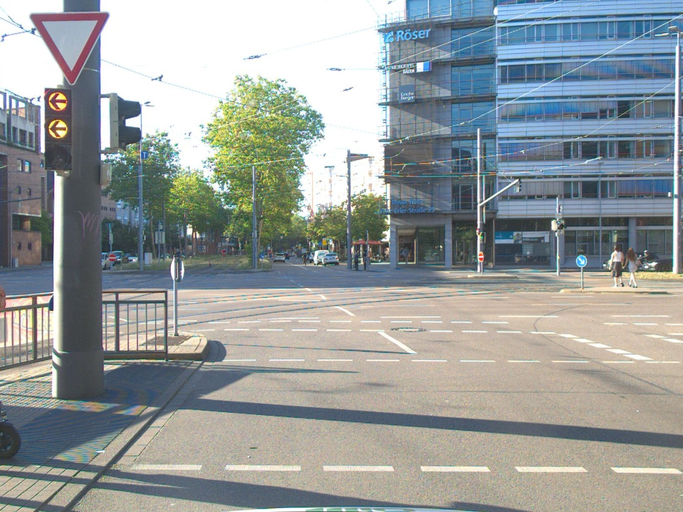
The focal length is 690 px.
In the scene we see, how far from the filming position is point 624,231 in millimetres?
61204

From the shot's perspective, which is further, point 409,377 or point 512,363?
point 512,363

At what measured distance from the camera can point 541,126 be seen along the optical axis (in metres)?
60.3

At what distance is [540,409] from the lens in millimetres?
6925

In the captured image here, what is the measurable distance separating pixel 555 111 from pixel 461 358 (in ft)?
178

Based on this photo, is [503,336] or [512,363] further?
[503,336]

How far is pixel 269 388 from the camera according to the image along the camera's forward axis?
8.00 m

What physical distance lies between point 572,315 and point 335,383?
11.0 metres

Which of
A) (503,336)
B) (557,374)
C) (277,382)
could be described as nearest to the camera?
(277,382)

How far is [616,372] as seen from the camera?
935 centimetres

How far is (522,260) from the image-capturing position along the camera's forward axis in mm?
62751

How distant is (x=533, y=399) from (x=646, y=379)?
214 cm

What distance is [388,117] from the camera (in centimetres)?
6409

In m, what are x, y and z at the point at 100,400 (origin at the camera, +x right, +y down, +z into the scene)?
(-2.54, 1.46, 7.22)

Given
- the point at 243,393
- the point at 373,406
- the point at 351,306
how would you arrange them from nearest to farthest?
the point at 373,406 < the point at 243,393 < the point at 351,306

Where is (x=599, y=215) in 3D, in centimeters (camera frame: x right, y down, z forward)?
(2215, -335, 5985)

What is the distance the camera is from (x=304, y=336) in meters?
13.1

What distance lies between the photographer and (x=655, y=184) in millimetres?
59626

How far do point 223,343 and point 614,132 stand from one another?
5549cm

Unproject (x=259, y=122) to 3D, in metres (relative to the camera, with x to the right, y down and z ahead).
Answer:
(-8.10, -12.59, 67.78)

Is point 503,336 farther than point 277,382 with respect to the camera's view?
Yes

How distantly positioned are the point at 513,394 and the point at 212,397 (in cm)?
335

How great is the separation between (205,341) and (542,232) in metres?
55.1
